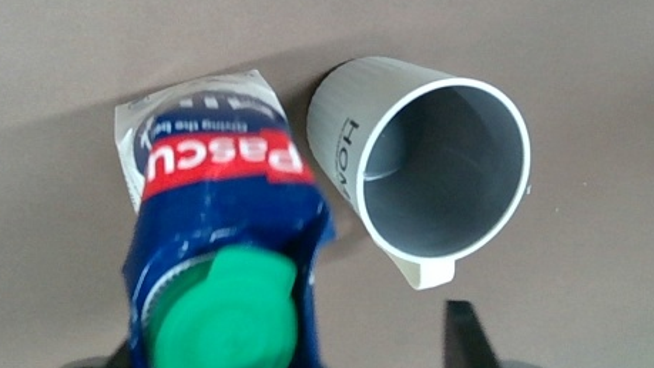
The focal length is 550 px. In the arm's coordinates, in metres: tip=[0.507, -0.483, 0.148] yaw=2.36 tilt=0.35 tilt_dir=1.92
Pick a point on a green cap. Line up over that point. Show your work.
Green cap: pixel (221, 327)
Spot straight below the gripper: (313, 342)
Gap right in the image ≈ -0.028 m
Gap up in the image ≈ 0.033 m
Image right, in the arm's axes = (cos(yaw), sin(yaw)) = (cos(2.36), sin(2.36)) = (-0.710, 0.704)
Image up, in the arm's axes = (-sin(yaw), cos(yaw)) = (-0.704, -0.710)
Move = gap right · image right + gap up · image up = -0.028 · (-0.710, 0.704) + 0.033 · (-0.704, -0.710) = (-0.003, -0.043) m
New position = tip + move = (0.507, -0.483) + (-0.003, -0.043) = (0.504, -0.526) m
Distance to move = √((-0.003)² + (-0.043)²) = 0.043 m
Lined up already (within 0.02 m)? 0.043 ≥ 0.02, so no
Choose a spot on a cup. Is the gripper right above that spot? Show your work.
Cup: pixel (423, 147)
Spot straight below the gripper: (313, 342)
Gap right in the image ≈ 0.102 m
Gap up in the image ≈ 0.015 m
Image right, in the arm's axes = (cos(yaw), sin(yaw)) = (cos(2.36), sin(2.36)) = (-0.710, 0.704)
Image up, in the arm's axes = (-sin(yaw), cos(yaw)) = (-0.704, -0.710)
Move = gap right · image right + gap up · image up = 0.102 · (-0.710, 0.704) + 0.015 · (-0.704, -0.710) = (-0.083, 0.061) m
New position = tip + move = (0.507, -0.483) + (-0.083, 0.061) = (0.424, -0.422) m
Distance to move = √((-0.083)² + 0.061²) = 0.103 m
Lined up (within 0.02 m)? 0.103 ≥ 0.02, so no
